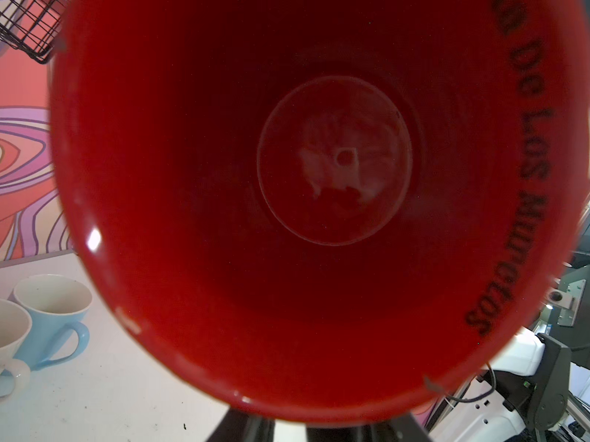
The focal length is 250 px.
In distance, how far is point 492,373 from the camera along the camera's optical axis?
30.6cm

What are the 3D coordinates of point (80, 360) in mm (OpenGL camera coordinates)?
(-340, -208, -432)

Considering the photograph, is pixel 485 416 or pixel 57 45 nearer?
pixel 57 45

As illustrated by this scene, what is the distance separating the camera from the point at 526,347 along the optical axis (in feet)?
0.98

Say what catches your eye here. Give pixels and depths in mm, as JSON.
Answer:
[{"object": "light blue cup", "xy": [52, 305], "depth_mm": 381}]

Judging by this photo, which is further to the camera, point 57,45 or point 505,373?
point 505,373

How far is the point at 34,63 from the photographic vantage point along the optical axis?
40.7 centimetres

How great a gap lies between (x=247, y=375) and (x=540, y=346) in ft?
1.44

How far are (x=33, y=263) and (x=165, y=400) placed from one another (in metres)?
0.37

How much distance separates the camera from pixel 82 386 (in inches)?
15.74

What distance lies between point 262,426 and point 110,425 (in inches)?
17.81

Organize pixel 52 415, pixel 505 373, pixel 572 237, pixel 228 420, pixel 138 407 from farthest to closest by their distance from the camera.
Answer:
pixel 138 407 > pixel 52 415 > pixel 505 373 > pixel 228 420 > pixel 572 237

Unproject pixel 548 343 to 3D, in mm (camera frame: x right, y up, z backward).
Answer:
(341, -154, -304)

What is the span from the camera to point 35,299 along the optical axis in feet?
1.21

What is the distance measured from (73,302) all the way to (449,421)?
585mm

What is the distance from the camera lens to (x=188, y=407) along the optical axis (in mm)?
460

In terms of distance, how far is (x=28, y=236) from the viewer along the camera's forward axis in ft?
1.80

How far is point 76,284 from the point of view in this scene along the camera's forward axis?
1.362 ft
